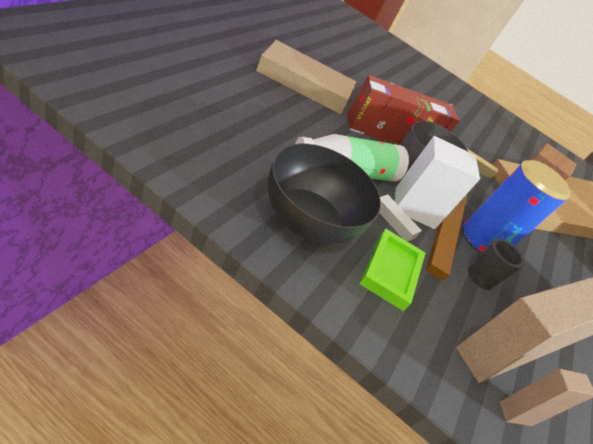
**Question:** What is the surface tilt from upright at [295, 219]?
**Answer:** 9 degrees.

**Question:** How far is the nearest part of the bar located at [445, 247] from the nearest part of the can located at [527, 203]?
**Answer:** 0.8 centimeters.

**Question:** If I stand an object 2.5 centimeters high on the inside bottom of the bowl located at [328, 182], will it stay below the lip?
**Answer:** Yes.

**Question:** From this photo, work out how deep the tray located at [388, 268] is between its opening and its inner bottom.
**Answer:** 0.8 centimeters.

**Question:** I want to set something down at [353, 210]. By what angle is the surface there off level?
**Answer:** 54 degrees.

